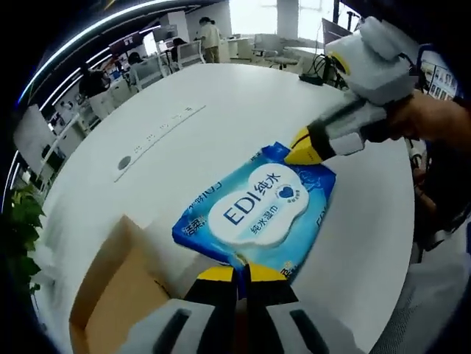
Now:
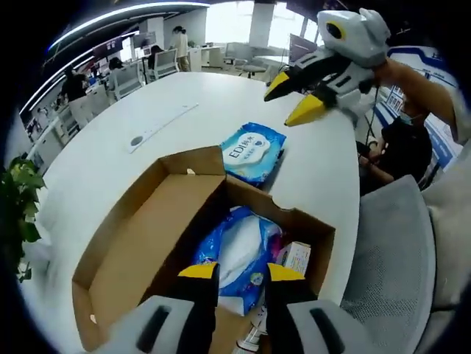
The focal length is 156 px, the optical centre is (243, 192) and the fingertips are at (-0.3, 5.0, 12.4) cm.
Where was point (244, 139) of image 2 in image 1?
[261, 178]
